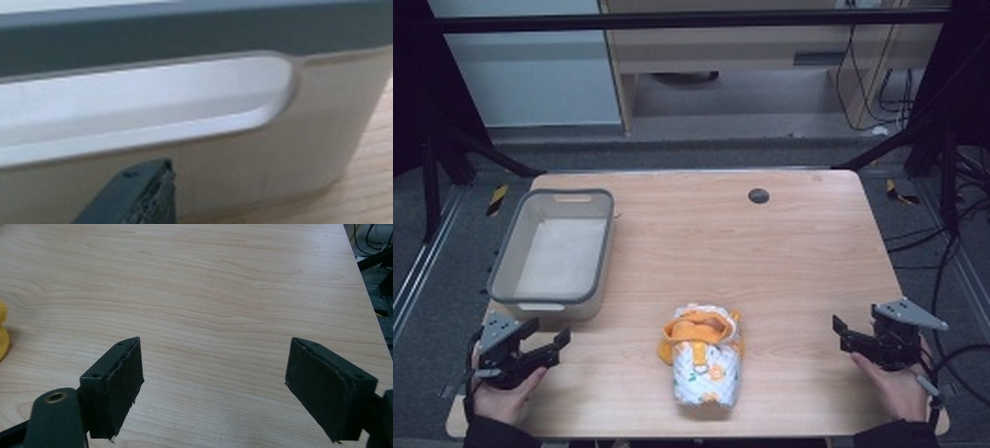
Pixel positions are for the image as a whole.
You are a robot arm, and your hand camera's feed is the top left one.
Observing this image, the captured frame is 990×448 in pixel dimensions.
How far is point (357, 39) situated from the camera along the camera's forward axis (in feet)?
0.404

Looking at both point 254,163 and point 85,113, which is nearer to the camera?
point 254,163

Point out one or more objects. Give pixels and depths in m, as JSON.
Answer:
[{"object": "bin", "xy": [133, 62], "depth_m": 0.114}]

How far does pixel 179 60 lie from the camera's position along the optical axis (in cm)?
11.6

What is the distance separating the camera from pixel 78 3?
0.274 metres

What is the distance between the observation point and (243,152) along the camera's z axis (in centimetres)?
15.4

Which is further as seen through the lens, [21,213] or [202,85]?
[202,85]

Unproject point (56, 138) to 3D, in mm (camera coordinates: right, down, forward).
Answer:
(-55, 11, 208)

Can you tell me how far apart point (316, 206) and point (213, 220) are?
3.9cm

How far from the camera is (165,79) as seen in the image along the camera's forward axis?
23.3cm

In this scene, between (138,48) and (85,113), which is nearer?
(138,48)

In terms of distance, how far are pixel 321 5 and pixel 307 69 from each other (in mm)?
21

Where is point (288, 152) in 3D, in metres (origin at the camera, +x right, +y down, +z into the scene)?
(0.030, 0.013, 0.160)

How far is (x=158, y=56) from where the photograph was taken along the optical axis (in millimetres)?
114

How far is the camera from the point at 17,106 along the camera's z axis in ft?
0.722

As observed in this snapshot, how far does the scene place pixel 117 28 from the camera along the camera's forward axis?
0.351ft

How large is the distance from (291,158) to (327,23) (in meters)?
0.058

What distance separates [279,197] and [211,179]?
3.4cm
